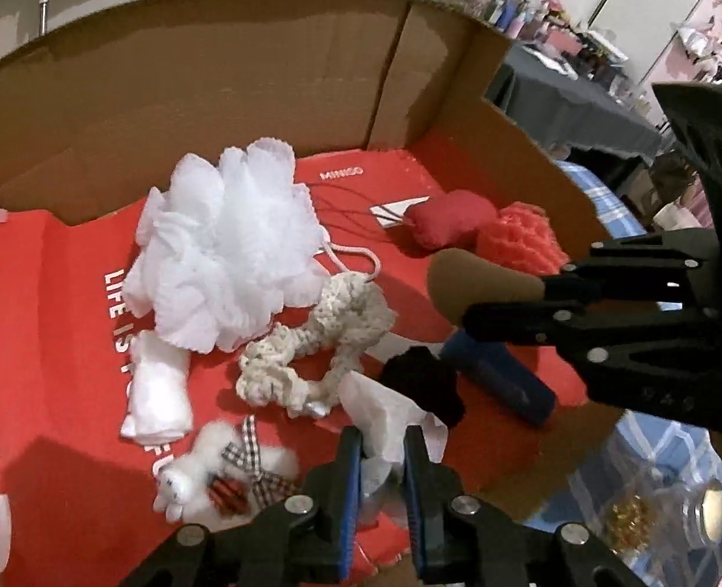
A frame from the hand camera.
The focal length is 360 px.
> I'd like the distance from the camera to the surface at (107, 469). Round it.
Approx. 5 inches
> which of the surface at (283, 384) and the surface at (429, 546) does the camera see from farther away
The surface at (283, 384)
> Taking depth into account, what's the distance between the surface at (462, 116) and the surface at (283, 384)? Round it.
Approx. 10 inches
> In three-dimensional space, how far apart are the surface at (107, 469) and the surface at (583, 233)? Round it.
Approx. 12 inches
> Is the surface at (140, 541) at a shallower depth than the surface at (563, 270)?
Yes
